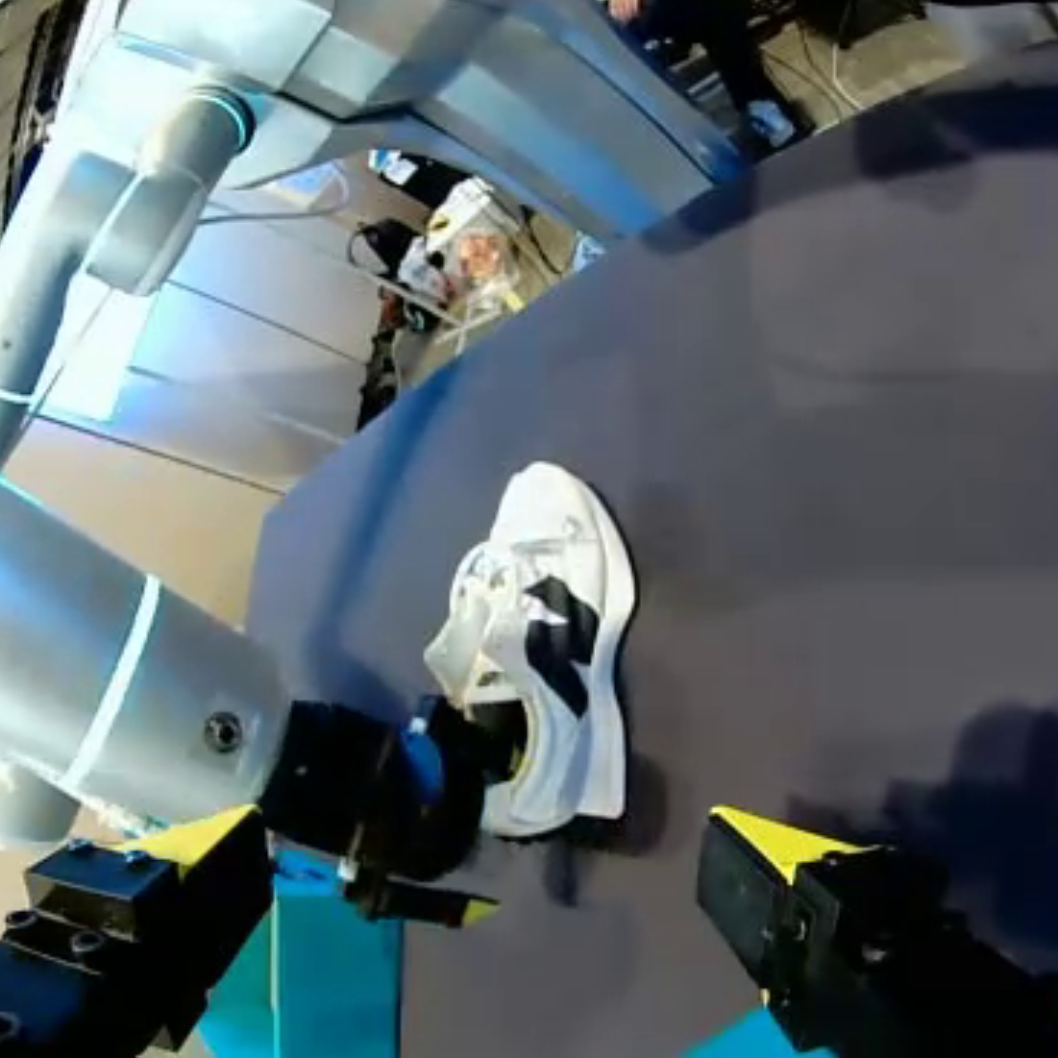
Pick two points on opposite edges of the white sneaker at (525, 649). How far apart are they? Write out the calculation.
Actual size: about 13.0 cm
Edge pixels: (431, 644), (615, 655)
Size in the image = sqrt((615 - 431)^2 + (655 - 644)^2) = 184 px
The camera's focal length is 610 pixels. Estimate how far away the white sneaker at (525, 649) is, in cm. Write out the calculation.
Distance from the camera = focal length * actual size / size in the image = 610 * 13.0 / 184 = 43.1 cm
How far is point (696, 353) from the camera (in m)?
0.446
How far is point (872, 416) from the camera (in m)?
0.320
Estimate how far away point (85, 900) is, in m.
0.058
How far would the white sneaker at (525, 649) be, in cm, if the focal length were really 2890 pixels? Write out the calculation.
Distance from the camera = focal length * actual size / size in the image = 2890 * 13.0 / 184 = 204.2 cm
